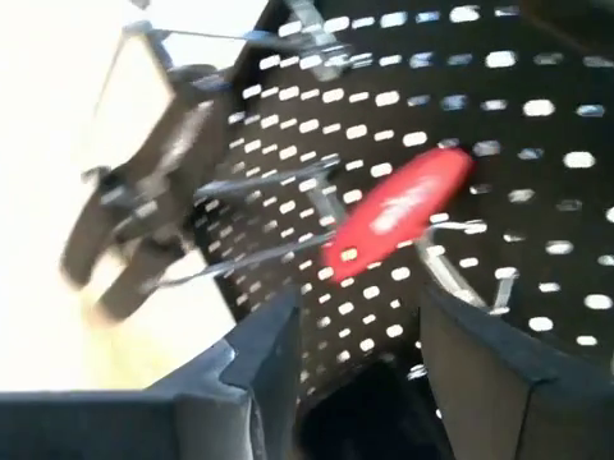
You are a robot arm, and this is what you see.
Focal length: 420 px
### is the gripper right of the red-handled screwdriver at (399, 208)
no

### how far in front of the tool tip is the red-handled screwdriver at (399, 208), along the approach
It's 7.4 cm.

